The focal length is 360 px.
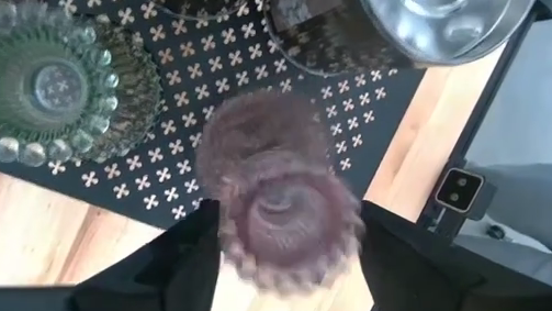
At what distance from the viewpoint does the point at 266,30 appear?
19.0cm

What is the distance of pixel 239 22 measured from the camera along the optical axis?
0.18 m

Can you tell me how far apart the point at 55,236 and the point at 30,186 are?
49 millimetres

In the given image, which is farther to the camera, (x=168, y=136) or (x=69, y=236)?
(x=69, y=236)

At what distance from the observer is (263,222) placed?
0.329 feet

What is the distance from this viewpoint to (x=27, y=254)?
29.3 cm

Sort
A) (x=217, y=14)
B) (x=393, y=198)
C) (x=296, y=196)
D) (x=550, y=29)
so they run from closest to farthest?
(x=296, y=196)
(x=217, y=14)
(x=393, y=198)
(x=550, y=29)

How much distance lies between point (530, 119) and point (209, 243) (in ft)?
6.54

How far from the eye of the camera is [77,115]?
0.09 m

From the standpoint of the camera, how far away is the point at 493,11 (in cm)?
13.2

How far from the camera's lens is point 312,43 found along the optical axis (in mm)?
159

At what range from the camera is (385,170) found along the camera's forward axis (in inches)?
15.78

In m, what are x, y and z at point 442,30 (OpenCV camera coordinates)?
(0.057, -0.043, 0.125)

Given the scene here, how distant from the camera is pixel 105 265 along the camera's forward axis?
0.32m

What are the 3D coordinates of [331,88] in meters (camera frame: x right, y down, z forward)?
(0.032, -0.039, 0.209)

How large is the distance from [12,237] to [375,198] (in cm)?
35.5

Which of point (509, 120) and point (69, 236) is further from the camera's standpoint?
point (509, 120)

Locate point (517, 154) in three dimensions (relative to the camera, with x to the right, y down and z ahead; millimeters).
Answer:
(1117, -5, 1688)

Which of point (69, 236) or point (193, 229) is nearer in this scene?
point (193, 229)

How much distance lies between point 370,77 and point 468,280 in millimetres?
170

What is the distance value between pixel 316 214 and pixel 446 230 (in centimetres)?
36.4

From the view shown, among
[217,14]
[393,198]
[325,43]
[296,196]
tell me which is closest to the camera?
[296,196]

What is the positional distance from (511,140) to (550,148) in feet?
0.86
